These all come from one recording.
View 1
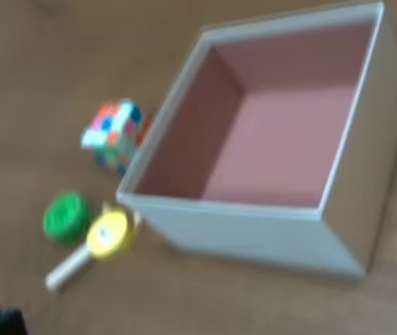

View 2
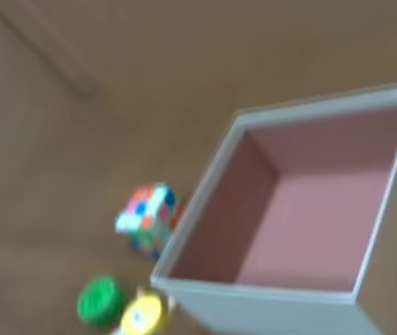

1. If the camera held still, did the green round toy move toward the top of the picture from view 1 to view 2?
no
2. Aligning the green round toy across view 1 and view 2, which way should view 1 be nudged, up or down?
down
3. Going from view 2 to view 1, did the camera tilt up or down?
down
